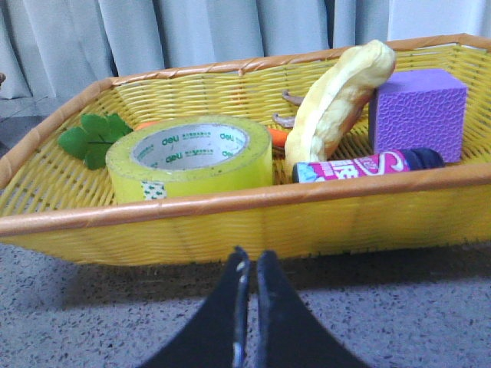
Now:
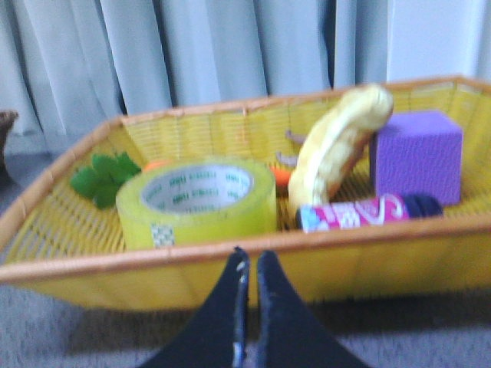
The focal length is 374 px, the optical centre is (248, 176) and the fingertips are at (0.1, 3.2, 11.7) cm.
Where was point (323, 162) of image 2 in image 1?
[321, 120]
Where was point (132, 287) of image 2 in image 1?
[122, 241]
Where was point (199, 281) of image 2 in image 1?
[192, 235]
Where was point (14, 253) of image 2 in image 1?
[1, 210]
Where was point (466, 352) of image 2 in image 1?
[464, 302]
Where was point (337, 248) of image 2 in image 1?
[336, 198]
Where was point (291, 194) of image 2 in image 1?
[287, 152]
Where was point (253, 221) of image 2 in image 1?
[248, 177]
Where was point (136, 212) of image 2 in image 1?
[127, 170]
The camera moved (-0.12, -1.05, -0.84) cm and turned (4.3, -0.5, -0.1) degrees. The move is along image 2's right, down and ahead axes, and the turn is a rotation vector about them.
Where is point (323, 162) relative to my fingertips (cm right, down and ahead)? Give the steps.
In image 1: (321, 120)
Lens distortion: small
Without the rotation = (321, 120) rotated by (-4.3, 0.5, 0.1) degrees = (324, 148)
Shift in y = 148 − 162 = -14 px
Pixels from centre = 148 − 176 = -28 px
Depth = (focal length × move down − pixels from centre × move ahead) / shift = (374 × (-1.05) − (-28) × (-0.84)) / (-14) = (-392.7 − 23.52) / (-14) = -416.22 / (-14) = 29.7 cm
Right of the camera = (x − centre x) × depth / focal length = (323 − 248) × 29.7 / 374 = 6.0 cm
Down from the camera = (y − centre y) × depth / focal length = (162 − 176) × 29.7 / 374 = -1.1 cm
From the fingertips = (right, down, depth) − fingertips = (6.0, -1.1, 29.7) − (0.1, 3.2, 11.7) = (5.9, -4.3, 18.0) cm
Would the fingertips close on that exact spot? no
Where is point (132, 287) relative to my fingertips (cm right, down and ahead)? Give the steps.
In image 1: (122, 241)
Lens distortion: small
Without the rotation = (122, 241) rotated by (-4.3, 0.5, 0.1) degrees = (123, 270)
Shift in y = 270 − 287 = -17 px
Pixels from centre = 270 − 176 = 94 px
Depth = (focal length × move down − pixels from centre × move ahead) / shift = (374 × (-1.05) − 94 × (-0.84)) / (-17) = (-392.7 − (-78.96)) / (-17) = -313.74 / (-17) = 18.5 cm
Right of the camera = (x − centre x) × depth / focal length = (132 − 248) × 18.5 / 374 = -5.7 cm
Down from the camera = (y − centre y) × depth / focal length = (287 − 176) × 18.5 / 374 = 5.5 cm
From the fingertips = (right, down, depth) − fingertips = (-5.7, 5.5, 18.5) − (0.1, 3.2, 11.7) = (-5.8, 2.3, 6.8) cm
Would the fingertips close on that exact spot? no
